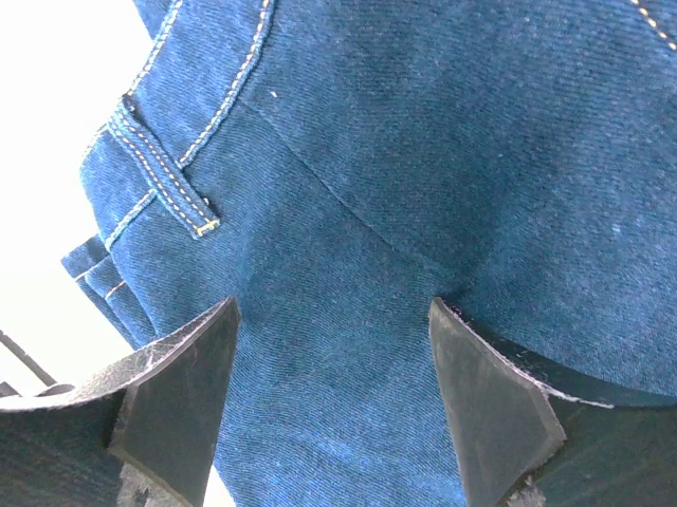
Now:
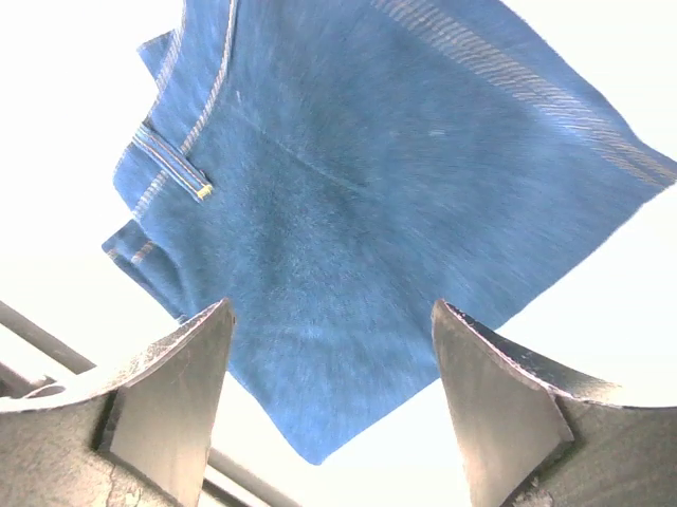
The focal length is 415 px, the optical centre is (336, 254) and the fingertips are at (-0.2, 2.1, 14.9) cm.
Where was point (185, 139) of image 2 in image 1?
[188, 150]
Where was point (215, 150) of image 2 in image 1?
[229, 170]
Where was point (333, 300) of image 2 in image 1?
[373, 411]
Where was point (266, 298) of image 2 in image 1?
[276, 393]
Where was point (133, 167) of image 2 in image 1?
[111, 172]
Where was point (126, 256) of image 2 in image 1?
[96, 289]
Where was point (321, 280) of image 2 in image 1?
[359, 379]
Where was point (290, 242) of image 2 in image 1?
[322, 321]
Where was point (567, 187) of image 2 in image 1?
out of view
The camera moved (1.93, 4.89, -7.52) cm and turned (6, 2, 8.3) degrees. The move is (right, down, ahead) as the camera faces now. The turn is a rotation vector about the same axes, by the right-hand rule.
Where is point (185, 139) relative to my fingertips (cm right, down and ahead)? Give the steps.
In image 1: (188, 150)
Lens distortion: small
Without the rotation = (188, 150) rotated by (-6, -2, -8.3) degrees = (164, 217)
Disparity in y = 217 - 139 = 78 px
Pixels from centre = 217 - 254 = -37 px
Depth = (focal length * move down - pixels from centre * move ahead) / disparity = (415 * 4.89 - (-37) * (-7.52)) / 78 = (2029.35 - 278.24) / 78 = 1751.11 / 78 = 22.5 cm
Right of the camera = (x - centre x) * depth / focal length = (185 - 336) * 22.5 / 415 = -8.2 cm
Down from the camera = (y - centre y) * depth / focal length = (139 - 254) * 22.5 / 415 = -6.2 cm
Offset = (right, down, depth) - fingertips = (-8.2, -6.2, 22.5) - (-0.2, 2.1, 14.9) = (-8.0, -8.3, 7.6) cm
Is that point where the fingertips would close? no
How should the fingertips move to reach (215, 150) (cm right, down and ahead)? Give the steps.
In image 1: (229, 170)
Lens distortion: small
Without the rotation = (229, 170) rotated by (-6, -2, -8.3) degrees = (207, 231)
Disparity in y = 231 - 150 = 81 px
Pixels from centre = 231 - 254 = -23 px
Depth = (focal length * move down - pixels from centre * move ahead) / disparity = (415 * 4.89 - (-23) * (-7.52)) / 81 = (2029.35 - 172.96) / 81 = 1856.39 / 81 = 22.9 cm
Right of the camera = (x - centre x) * depth / focal length = (215 - 336) * 22.9 / 415 = -6.7 cm
Down from the camera = (y - centre y) * depth / focal length = (150 - 254) * 22.9 / 415 = -5.7 cm
Offset = (right, down, depth) - fingertips = (-6.7, -5.7, 22.9) - (-0.2, 2.1, 14.9) = (-6.5, -7.8, 8.0) cm
Is that point where the fingertips would close? no
